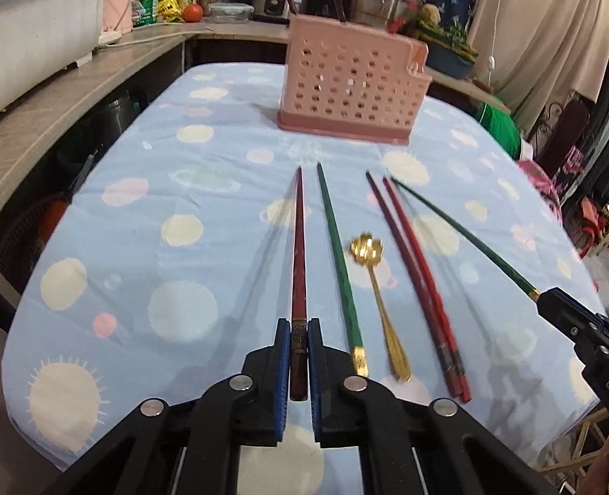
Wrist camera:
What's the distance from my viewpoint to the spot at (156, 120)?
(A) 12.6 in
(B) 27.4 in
(A) 12.6 in
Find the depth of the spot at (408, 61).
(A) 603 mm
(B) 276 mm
(B) 276 mm
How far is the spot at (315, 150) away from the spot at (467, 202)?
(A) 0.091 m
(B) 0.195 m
(B) 0.195 m
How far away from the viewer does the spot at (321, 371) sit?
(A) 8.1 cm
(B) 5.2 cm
(A) 8.1 cm
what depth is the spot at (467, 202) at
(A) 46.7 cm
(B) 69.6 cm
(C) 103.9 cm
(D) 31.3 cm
(D) 31.3 cm
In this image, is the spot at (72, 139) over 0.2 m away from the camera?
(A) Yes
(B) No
(A) Yes
